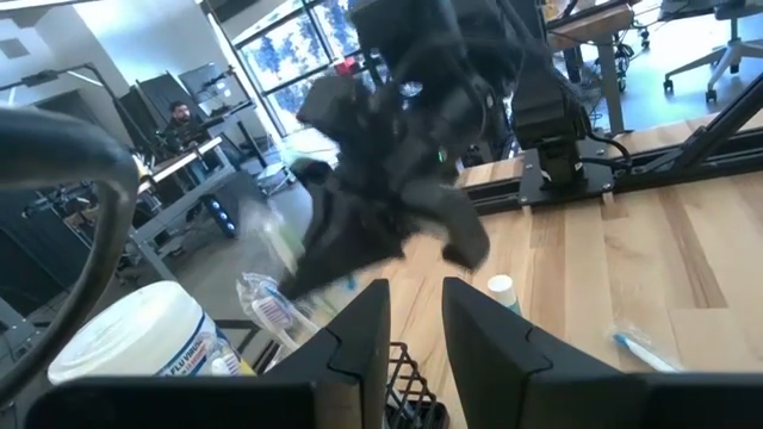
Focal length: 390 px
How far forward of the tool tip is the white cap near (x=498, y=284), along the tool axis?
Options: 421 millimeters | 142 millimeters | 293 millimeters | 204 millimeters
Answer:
204 millimeters
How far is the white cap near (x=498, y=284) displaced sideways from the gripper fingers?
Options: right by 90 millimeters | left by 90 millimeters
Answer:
right by 90 millimeters
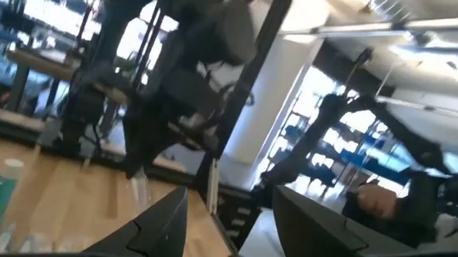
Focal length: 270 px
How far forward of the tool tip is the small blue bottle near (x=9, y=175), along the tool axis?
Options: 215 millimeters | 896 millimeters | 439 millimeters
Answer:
215 millimeters
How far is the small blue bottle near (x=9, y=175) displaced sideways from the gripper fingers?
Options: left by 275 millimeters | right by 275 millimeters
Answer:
left by 275 millimeters
